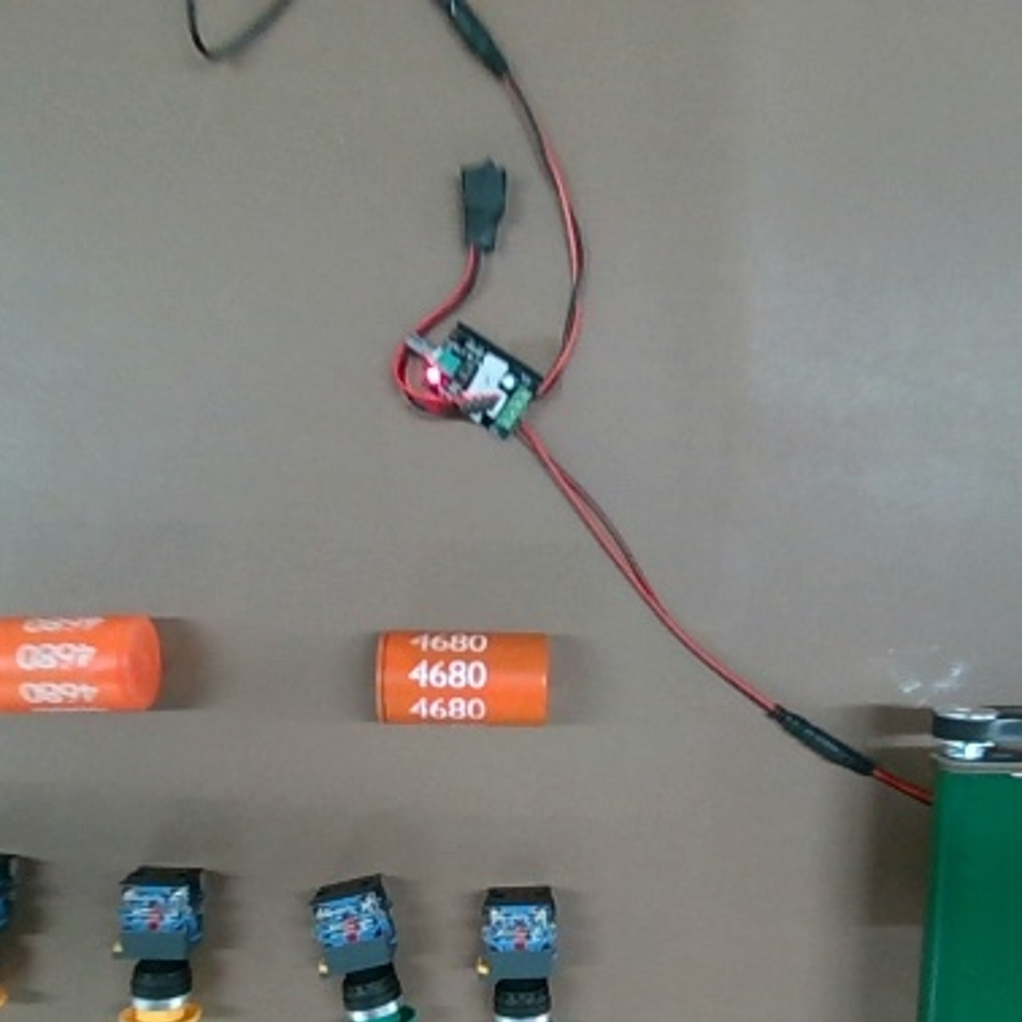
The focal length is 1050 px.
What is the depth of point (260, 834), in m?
0.54
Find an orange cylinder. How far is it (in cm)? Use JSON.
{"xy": [20, 663], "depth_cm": 47.8}
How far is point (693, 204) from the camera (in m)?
0.50
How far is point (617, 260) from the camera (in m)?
0.50
